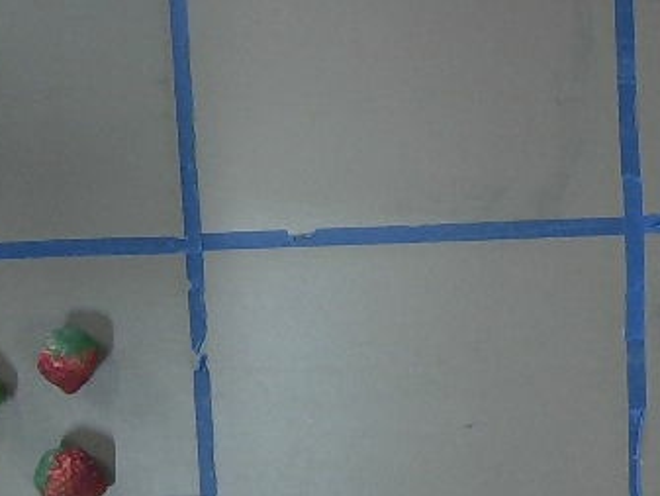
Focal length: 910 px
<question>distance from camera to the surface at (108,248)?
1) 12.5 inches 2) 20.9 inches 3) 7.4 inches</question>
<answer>2</answer>
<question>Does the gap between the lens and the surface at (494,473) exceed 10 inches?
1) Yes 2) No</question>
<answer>1</answer>
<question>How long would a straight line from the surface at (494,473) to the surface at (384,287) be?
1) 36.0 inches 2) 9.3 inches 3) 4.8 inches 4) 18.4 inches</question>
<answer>3</answer>
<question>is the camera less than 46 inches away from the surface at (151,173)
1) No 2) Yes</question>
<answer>2</answer>
